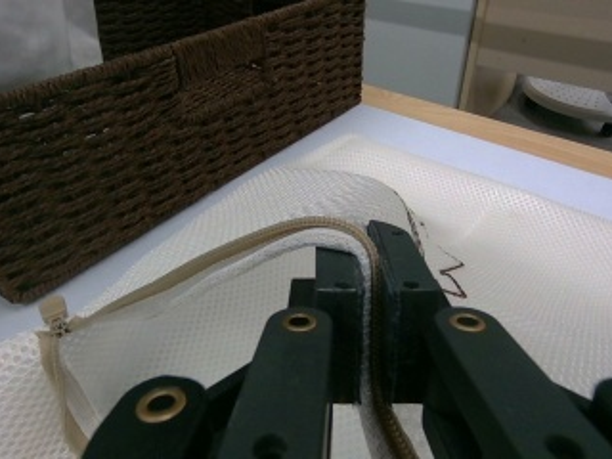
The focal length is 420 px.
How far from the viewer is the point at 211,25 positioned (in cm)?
55.8

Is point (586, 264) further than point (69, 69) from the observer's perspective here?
No

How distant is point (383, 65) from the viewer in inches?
60.68

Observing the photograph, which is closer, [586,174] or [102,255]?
[102,255]

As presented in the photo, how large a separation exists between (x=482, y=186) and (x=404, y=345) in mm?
278

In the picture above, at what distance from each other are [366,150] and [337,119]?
0.250 feet

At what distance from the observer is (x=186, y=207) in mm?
332

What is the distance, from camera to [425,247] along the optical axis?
0.280 m

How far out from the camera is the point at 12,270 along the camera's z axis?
251 millimetres

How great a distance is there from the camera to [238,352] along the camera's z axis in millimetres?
224

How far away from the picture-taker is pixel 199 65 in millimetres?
292

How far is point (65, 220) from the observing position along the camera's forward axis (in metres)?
0.263

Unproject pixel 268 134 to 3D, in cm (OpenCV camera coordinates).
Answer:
(-3.3, -8.4, 37.2)

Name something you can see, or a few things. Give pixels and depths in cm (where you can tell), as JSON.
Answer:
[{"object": "bag", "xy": [568, 278], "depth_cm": 25.0}, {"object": "tan zipper band", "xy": [207, 259]}]

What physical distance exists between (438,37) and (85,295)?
4.631 feet

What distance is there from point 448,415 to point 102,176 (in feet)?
0.863

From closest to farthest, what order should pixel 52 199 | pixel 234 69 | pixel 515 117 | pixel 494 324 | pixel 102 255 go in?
pixel 494 324 → pixel 52 199 → pixel 102 255 → pixel 234 69 → pixel 515 117

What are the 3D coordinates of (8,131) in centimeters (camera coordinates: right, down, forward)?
(-15.5, -5.2, 22.3)
